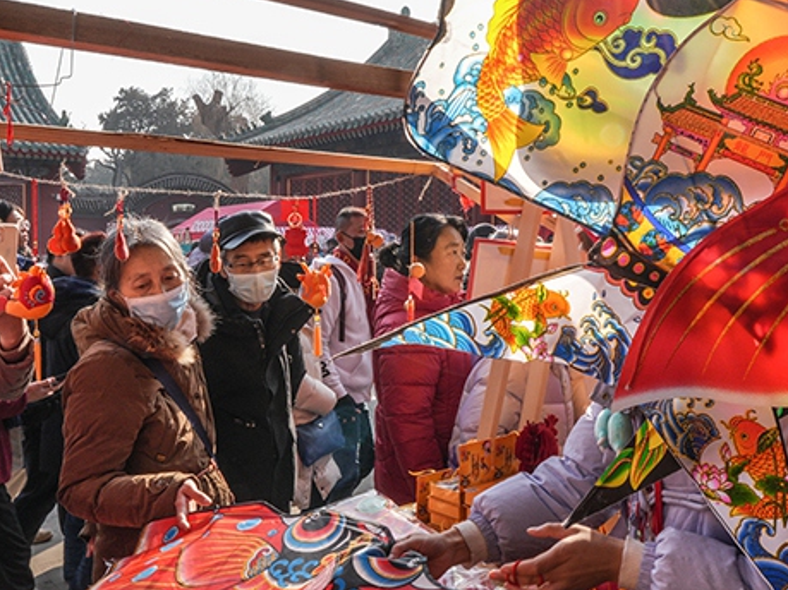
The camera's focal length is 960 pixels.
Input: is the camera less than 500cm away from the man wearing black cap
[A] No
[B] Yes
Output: [B] Yes
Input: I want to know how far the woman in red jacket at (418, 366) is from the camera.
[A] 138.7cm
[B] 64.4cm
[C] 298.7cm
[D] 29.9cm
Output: [C] 298.7cm
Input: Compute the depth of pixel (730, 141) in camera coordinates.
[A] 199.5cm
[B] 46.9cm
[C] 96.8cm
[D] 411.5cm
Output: [C] 96.8cm
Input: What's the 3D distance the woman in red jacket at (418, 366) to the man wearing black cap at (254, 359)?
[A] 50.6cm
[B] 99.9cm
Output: [A] 50.6cm
